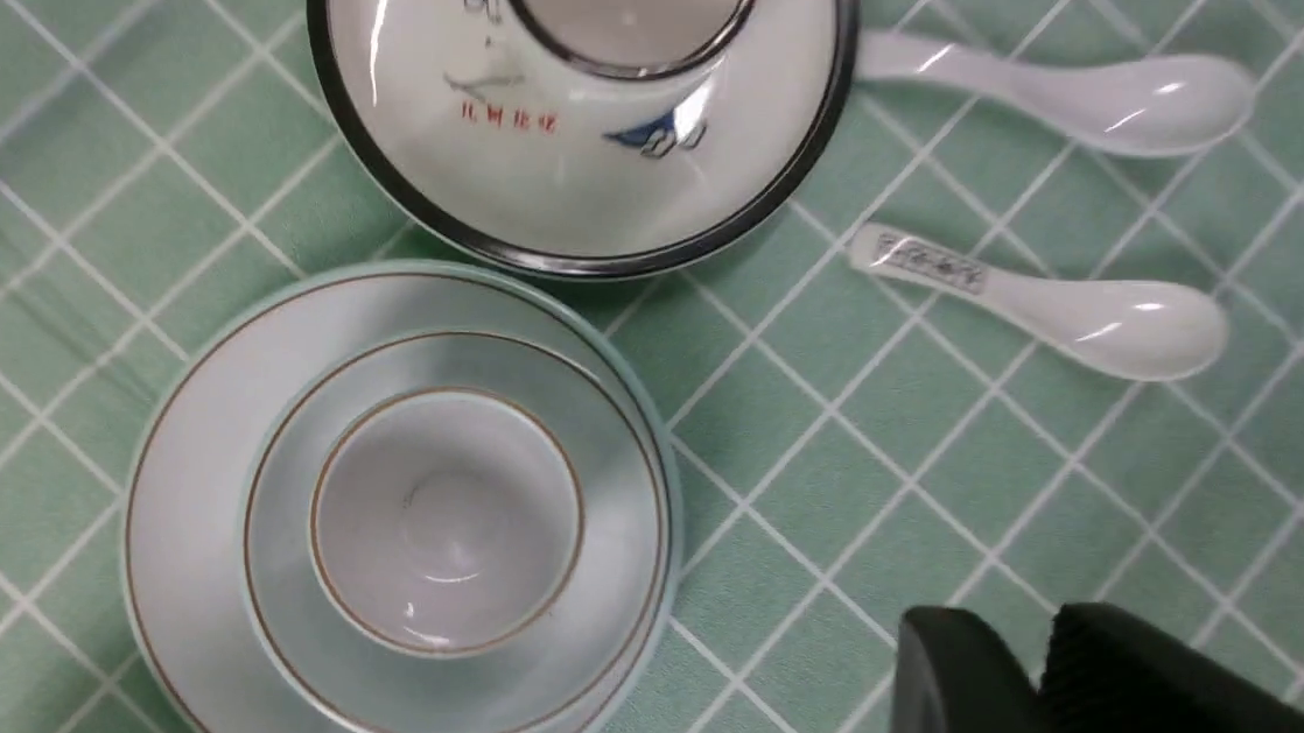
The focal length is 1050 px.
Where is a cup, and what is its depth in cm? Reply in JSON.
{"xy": [446, 519], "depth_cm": 30.7}
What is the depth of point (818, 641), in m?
0.372
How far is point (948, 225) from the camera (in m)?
0.397
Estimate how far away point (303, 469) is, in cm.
31.8
